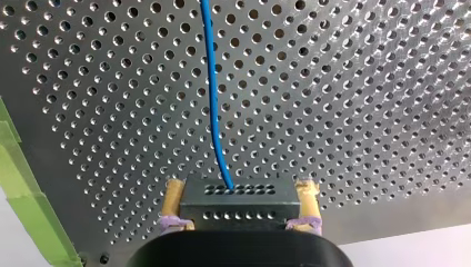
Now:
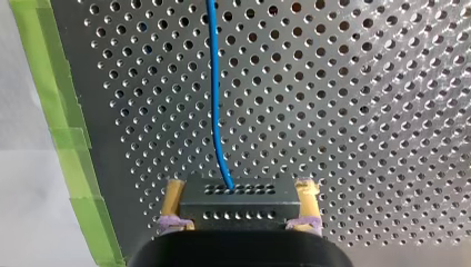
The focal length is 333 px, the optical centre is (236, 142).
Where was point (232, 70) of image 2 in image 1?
[163, 42]
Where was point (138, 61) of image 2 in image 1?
[56, 40]
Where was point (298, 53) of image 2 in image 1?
[230, 19]
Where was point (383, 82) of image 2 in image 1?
[320, 43]
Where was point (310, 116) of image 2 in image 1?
[251, 84]
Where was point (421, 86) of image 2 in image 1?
[357, 43]
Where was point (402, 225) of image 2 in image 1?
[353, 185]
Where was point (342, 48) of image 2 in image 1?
[275, 9]
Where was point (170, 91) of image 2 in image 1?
[98, 71]
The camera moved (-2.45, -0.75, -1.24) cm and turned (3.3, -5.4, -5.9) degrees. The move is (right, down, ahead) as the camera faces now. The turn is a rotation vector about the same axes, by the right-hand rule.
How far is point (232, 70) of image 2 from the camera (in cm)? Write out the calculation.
Match in image 1: (163, 42)
Lens distortion: small
With the camera's turn undone = (163, 42) rotated by (-3.3, 5.4, 5.9) degrees = (205, 59)
Disparity in x = 205 - 232 = -27 px
Pixels from centre = 205 - 236 = -31 px
Depth = (focal length × move right - pixels from centre × move ahead) / disparity = (333 × (-2.45) - (-31) × (-1.24)) / (-27) = (-815.85 - 38.44) / (-27) = -854.29 / (-27) = 31.6 cm
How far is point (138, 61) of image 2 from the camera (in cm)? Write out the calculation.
Match in image 1: (56, 40)
Lens distortion: small
With the camera's turn undone = (56, 40) rotated by (-3.3, 5.4, 5.9) degrees = (107, 49)
Disparity in x = 107 - 138 = -31 px
Pixels from centre = 107 - 236 = -129 px
Depth = (focal length × move right - pixels from centre × move ahead) / disparity = (333 × (-2.45) - (-129) × (-1.24)) / (-31) = (-815.85 - 159.96) / (-31) = -975.81 / (-31) = 31.5 cm
